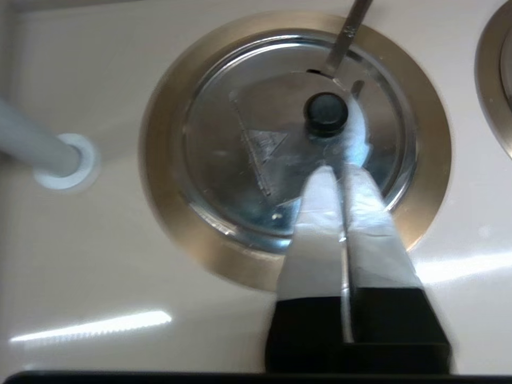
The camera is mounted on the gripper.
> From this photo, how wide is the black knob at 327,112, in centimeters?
About 4.2 centimeters across.
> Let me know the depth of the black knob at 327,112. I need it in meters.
Around 0.334 meters.
